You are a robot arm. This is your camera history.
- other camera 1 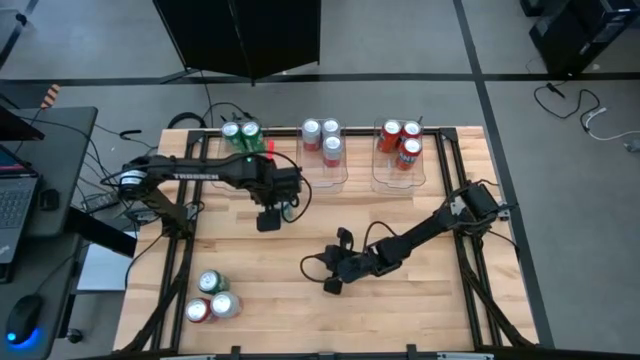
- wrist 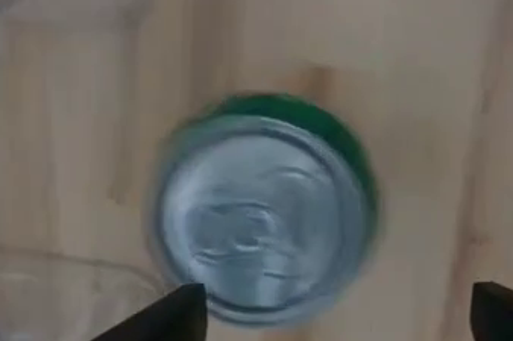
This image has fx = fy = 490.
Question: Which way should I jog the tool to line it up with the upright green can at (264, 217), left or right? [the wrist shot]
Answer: Aligning the TCP with the upright green can at (264, 217) requires a shift to the left.

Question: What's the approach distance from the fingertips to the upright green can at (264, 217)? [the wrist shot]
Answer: The gripper's remaining advance to be level with the upright green can at (264, 217) is 0.018 m.

